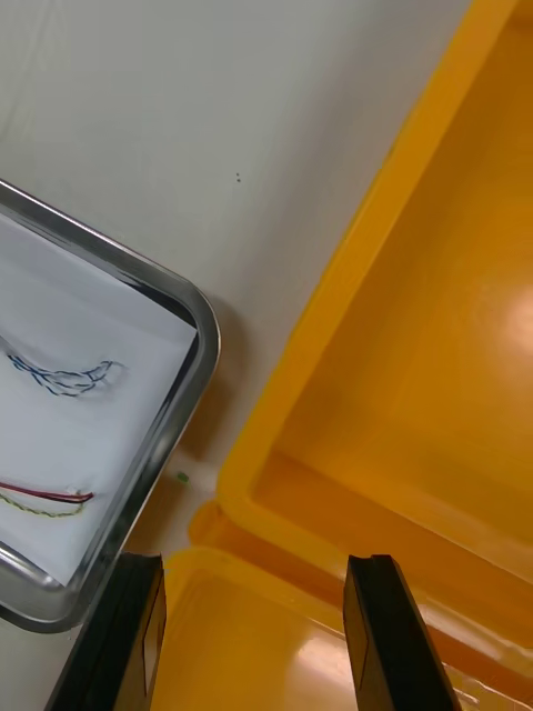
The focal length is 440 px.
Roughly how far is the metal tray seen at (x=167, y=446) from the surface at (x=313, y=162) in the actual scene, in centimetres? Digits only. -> 18.3
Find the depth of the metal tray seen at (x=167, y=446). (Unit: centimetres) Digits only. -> 25.4
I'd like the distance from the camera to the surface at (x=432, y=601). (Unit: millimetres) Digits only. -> 217
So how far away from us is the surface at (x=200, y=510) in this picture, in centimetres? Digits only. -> 29.7
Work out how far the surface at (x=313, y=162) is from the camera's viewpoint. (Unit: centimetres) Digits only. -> 24.9
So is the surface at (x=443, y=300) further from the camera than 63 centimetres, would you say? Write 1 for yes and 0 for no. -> 0
